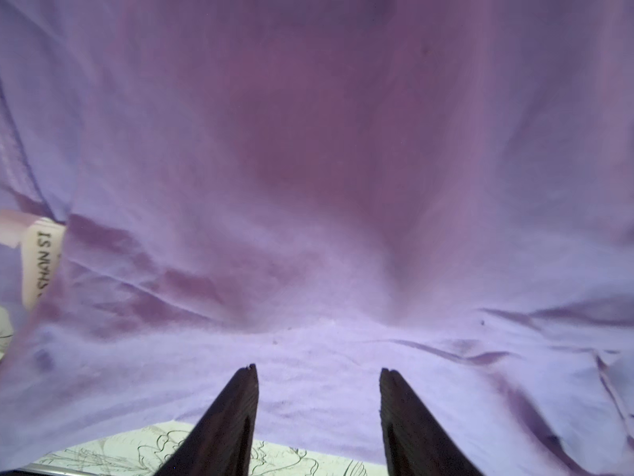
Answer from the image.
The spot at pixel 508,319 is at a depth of 4.5 inches.
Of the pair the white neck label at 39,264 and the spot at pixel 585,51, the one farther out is the white neck label at 39,264.
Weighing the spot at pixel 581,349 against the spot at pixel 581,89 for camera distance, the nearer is the spot at pixel 581,89.
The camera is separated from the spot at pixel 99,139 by 3.0 inches.
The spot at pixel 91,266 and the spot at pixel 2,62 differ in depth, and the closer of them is the spot at pixel 2,62.
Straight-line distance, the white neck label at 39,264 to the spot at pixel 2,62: 2.5 inches.
